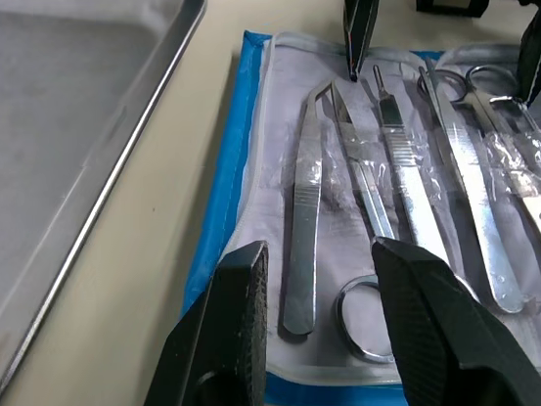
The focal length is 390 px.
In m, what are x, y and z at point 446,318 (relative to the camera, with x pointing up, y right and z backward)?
(-0.019, 0.029, -0.062)

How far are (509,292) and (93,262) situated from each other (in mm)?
139

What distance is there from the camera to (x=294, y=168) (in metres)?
0.15

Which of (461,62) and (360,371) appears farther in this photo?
(461,62)

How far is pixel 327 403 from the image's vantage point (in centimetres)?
10.0

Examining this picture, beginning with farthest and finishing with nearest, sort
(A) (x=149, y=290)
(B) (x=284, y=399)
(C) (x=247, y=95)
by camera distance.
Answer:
(C) (x=247, y=95), (A) (x=149, y=290), (B) (x=284, y=399)

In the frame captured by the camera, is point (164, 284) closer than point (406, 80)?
Yes

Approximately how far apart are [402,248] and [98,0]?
0.764 ft

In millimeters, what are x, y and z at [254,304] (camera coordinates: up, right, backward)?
(-19, -3, -72)

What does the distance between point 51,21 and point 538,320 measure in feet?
0.93

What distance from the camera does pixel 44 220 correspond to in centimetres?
14.7

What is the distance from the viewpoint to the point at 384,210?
0.14m

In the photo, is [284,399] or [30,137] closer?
[284,399]

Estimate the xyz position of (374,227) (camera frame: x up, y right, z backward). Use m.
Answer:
(-0.009, 0.036, -0.133)

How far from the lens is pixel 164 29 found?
214 millimetres

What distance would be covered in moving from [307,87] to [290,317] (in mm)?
113

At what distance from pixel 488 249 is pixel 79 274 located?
0.456 feet

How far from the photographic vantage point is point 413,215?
5.24 inches

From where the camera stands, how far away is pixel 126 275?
13.3cm

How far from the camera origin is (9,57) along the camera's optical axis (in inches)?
8.53

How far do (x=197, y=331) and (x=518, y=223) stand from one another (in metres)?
0.12

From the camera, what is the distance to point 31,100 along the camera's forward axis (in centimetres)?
19.3

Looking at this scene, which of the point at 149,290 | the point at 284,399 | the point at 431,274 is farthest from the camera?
the point at 149,290
